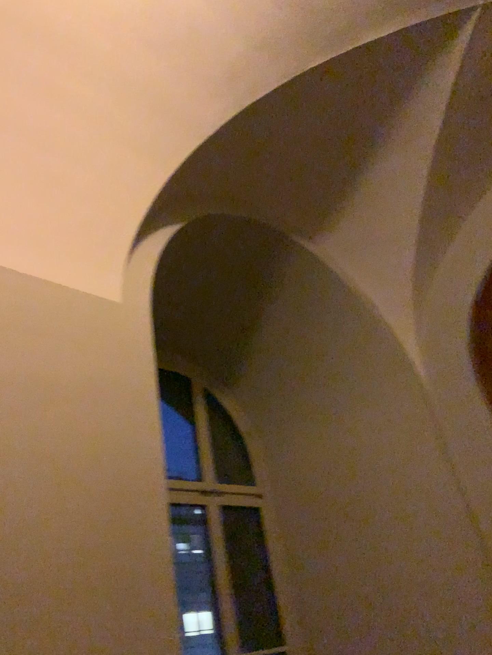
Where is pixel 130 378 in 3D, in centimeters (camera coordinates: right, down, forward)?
(-45, 23, 217)

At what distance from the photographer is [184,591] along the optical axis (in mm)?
4355

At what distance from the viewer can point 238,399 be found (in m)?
4.61

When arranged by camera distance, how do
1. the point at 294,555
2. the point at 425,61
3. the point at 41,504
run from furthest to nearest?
1. the point at 294,555
2. the point at 425,61
3. the point at 41,504

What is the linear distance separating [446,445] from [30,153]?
10.1 feet

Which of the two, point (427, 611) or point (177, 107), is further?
point (427, 611)

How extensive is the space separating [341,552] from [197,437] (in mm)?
1331

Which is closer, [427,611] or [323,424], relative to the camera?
[427,611]

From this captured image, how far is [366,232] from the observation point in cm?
399

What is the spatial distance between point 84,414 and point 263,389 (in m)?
2.68

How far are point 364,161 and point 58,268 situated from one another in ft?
7.52

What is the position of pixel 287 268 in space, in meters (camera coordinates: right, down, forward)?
(0.31, -0.38, 4.02)

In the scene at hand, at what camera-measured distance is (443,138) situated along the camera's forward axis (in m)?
3.60

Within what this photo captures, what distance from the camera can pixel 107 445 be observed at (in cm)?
194

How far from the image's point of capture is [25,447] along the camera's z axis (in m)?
1.73

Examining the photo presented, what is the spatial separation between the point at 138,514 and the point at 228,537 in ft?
8.68

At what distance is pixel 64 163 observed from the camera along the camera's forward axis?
2.33 m

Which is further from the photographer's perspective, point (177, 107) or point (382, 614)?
point (382, 614)

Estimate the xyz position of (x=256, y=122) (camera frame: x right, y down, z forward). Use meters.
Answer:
(0.06, -1.12, 3.07)

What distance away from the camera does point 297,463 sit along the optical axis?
428cm

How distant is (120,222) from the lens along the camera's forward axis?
8.25 ft

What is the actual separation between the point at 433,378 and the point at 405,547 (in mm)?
1173

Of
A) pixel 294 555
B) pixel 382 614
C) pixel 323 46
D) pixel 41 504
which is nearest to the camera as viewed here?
pixel 41 504
